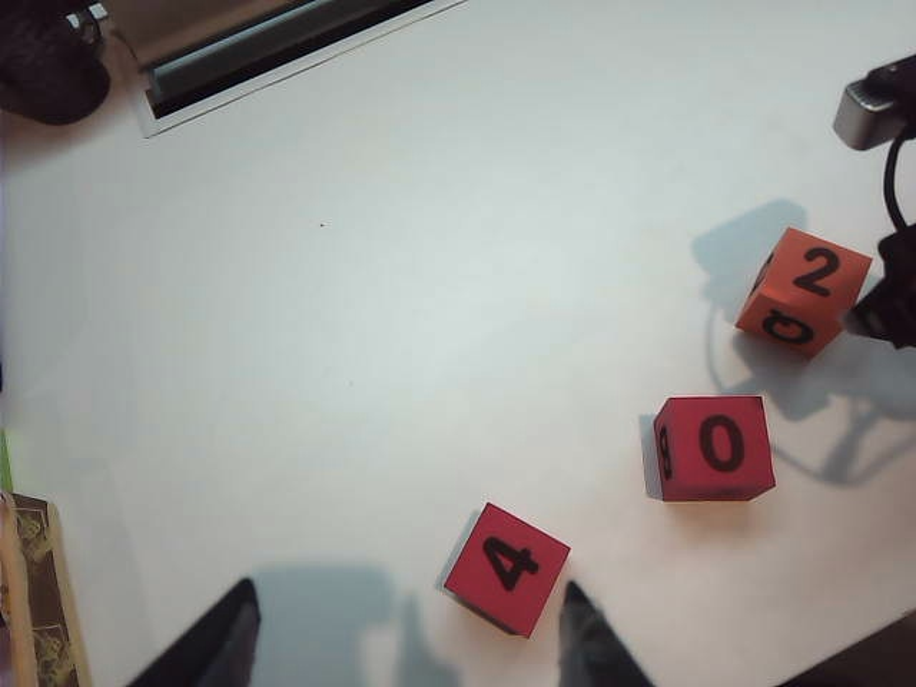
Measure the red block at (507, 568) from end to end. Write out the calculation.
True size ≈ 5.1 cm
Edge pixels: (484, 614), (530, 525)
Apparent size = √((530 − 484)² + (614 − 525)²) = 100 px
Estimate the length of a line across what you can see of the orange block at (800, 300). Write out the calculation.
True size ≈ 6.6 cm
Edge pixels: (783, 343), (825, 241)
Apparent size = √((825 − 783)² + (343 − 241)²) = 110 px
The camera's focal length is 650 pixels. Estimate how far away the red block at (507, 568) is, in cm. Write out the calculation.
Distance from the camera = focal length × true size ÷ apparent size = 650 × 5.1 ÷ 100 = 33.1 cm
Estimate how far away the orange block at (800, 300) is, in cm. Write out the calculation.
Distance from the camera = focal length × true size ÷ apparent size = 650 × 6.6 ÷ 110 = 39.0 cm
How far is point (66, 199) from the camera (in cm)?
52.8
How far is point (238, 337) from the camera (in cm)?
46.6
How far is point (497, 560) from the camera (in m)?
0.345
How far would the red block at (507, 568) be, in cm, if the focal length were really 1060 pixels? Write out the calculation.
Distance from the camera = focal length × true size ÷ apparent size = 1060 × 5.1 ÷ 100 = 54.1 cm
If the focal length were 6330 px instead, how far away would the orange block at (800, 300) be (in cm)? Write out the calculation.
Distance from the camera = focal length × true size ÷ apparent size = 6330 × 6.6 ÷ 110 = 379.8 cm
